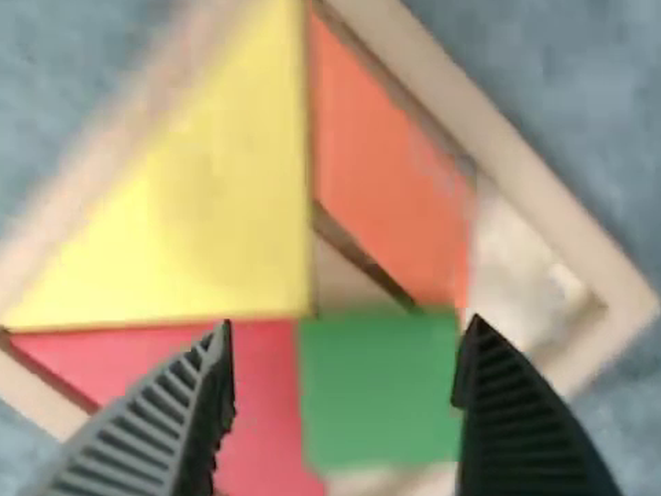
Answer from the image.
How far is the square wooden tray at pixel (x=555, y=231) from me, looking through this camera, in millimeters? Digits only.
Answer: 142
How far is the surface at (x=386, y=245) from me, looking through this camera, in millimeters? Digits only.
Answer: 141
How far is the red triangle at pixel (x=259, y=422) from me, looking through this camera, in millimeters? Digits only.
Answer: 149
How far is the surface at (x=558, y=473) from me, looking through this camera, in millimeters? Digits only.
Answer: 85
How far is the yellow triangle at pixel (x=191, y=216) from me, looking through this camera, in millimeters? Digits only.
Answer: 132
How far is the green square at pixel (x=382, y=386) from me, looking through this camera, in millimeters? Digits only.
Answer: 143
